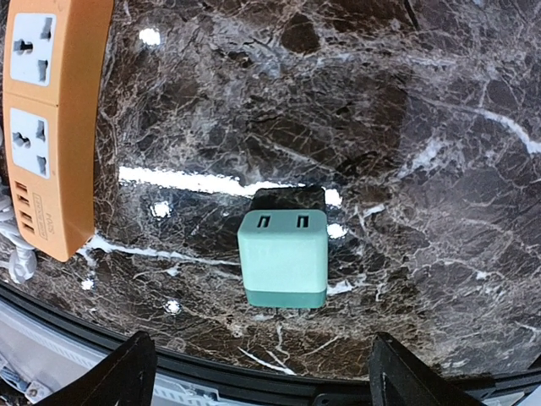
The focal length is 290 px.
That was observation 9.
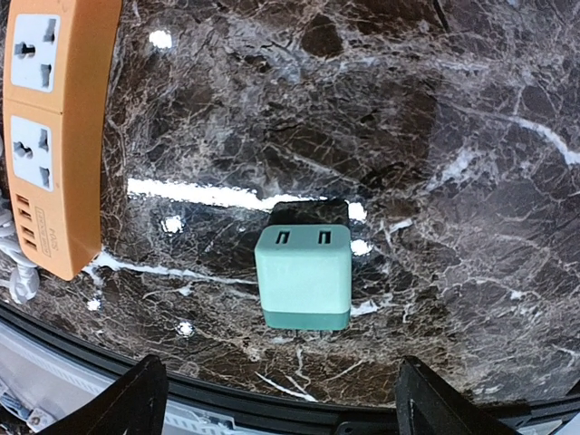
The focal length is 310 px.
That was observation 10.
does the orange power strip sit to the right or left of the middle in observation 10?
left
